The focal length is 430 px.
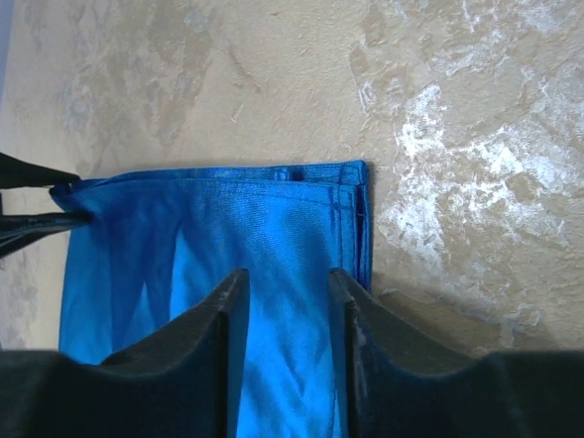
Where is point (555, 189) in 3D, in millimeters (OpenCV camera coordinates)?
(67, -7, 109)

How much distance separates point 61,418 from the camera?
32 mm

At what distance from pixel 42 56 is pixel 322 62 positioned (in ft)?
1.162

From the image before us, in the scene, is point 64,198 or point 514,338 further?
point 64,198

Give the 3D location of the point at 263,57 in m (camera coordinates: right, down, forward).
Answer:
(-0.012, -0.069, 0.187)

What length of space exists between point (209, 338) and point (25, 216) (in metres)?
0.240

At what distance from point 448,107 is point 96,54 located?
0.907 ft

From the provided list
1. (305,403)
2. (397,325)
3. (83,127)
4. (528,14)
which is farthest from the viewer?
(83,127)

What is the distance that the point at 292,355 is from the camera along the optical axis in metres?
0.170

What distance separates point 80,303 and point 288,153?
0.232m

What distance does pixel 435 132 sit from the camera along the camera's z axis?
13.2 cm

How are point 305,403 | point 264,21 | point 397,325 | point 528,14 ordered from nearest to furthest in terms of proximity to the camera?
point 397,325, point 528,14, point 305,403, point 264,21

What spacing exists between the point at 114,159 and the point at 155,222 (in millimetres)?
76

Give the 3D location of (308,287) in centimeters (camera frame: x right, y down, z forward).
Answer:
(0.6, 2.7, 16.5)

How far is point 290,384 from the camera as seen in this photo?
17.0cm

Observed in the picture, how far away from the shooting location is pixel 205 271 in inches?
8.34

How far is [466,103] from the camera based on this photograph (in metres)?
0.125

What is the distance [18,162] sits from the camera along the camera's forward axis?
0.271 m

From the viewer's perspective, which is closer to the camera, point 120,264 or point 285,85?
point 285,85

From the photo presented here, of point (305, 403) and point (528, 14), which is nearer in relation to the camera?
point (528, 14)

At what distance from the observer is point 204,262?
8.35 inches

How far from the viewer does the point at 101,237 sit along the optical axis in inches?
11.65

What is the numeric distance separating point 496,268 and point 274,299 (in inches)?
3.52
